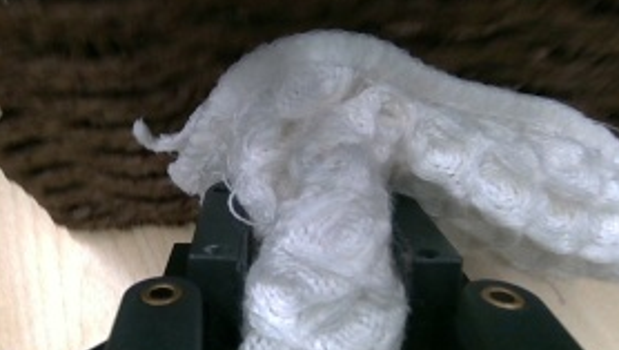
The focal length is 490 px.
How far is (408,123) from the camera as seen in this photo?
0.082m

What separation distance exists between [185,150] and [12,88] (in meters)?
0.032

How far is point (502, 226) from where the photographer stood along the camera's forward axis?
0.087 meters

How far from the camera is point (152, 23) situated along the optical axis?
0.237 ft

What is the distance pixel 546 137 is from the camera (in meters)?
0.088

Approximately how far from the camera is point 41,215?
142mm

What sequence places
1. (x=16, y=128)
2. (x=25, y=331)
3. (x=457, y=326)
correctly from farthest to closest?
(x=25, y=331) > (x=16, y=128) > (x=457, y=326)

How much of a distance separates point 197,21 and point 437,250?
1.99 inches

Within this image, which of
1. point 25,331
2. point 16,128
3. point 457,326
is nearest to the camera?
point 457,326

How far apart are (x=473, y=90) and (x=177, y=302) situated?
0.057 metres

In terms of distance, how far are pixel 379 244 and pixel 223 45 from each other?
0.041m

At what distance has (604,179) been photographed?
0.088m

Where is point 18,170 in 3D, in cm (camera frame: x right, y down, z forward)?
(-6.7, -0.1, 10.4)

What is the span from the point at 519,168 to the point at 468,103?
14 mm

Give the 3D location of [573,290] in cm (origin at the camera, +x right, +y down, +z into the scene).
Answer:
(7.6, 3.4, 15.0)

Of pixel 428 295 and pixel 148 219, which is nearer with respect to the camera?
pixel 428 295

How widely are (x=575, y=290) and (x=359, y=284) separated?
10.9cm

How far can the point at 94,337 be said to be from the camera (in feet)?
0.425

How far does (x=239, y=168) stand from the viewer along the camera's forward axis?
8.1 cm

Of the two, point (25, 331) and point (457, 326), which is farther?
point (25, 331)

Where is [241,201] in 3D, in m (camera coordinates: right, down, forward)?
(-0.012, 0.005, 0.083)

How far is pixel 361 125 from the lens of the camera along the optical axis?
0.080 meters
